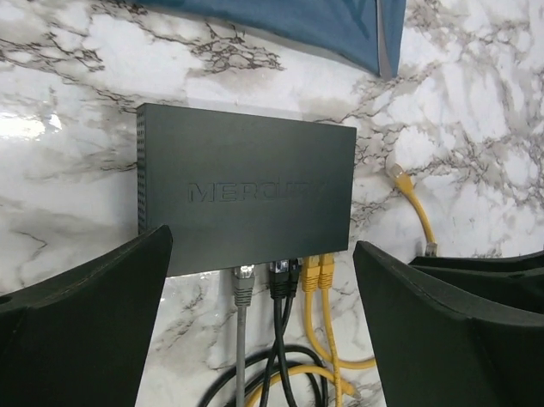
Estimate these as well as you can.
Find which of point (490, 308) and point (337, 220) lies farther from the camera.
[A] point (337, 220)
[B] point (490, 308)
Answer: [A] point (337, 220)
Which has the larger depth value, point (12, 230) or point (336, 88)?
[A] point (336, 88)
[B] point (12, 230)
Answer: [A] point (336, 88)
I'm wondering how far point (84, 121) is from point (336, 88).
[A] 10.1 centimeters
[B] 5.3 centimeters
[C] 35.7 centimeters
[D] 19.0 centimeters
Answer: [D] 19.0 centimeters
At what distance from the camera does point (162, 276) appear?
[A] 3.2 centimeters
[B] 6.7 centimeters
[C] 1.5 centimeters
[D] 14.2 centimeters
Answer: [D] 14.2 centimeters
